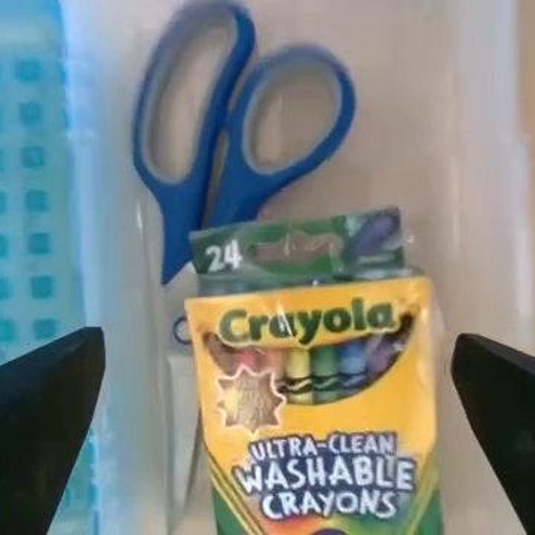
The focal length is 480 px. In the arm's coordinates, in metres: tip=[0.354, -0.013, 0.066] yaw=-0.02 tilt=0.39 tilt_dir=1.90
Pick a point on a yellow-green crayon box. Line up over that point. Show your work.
Yellow-green crayon box: at (314, 388)
Going straight down, the gripper lands at: (286, 339)
Gap right in the picture ≈ 0.008 m
Gap up in the picture ≈ -0.015 m
Picture right, in the arm's axes = (cos(yaw), sin(yaw)) = (cos(-0.02), sin(-0.02)) = (1.000, -0.020)
Picture up, in the arm's axes = (-sin(yaw), cos(yaw)) = (0.020, 1.000)
Move = gap right × picture right + gap up × picture up = 0.008 × (1.000, -0.020) + (-0.015) × (0.020, 1.000) = (0.008, -0.015) m
New position = tip + move = (0.354, -0.013) + (0.008, -0.015) = (0.362, -0.028) m
Distance to move = √(0.008² + (-0.015)²) = 0.017 m
Lined up before moving (within 0.02 m)? 0.017 < 0.02, so yes
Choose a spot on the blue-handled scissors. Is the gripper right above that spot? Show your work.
Blue-handled scissors: at (232, 127)
Going straight down, the gripper lands at: (286, 339)
Gap right in the picture ≈ -0.019 m
Gap up in the picture ≈ 0.073 m
Picture right, in the arm's axes = (cos(yaw), sin(yaw)) = (cos(-0.02), sin(-0.02)) = (1.000, -0.020)
Picture up, in the arm's axes = (-sin(yaw), cos(yaw)) = (0.020, 1.000)
Move = gap right × picture right + gap up × picture up = -0.019 × (1.000, -0.020) + 0.073 × (0.020, 1.000) = (-0.018, 0.073) m
New position = tip + move = (0.354, -0.013) + (-0.018, 0.073) = (0.336, 0.060) m
Distance to move = √((-0.018)² + 0.073²) = 0.075 m
Lined up (within 0.02 m)? 0.075 ≥ 0.02, so no
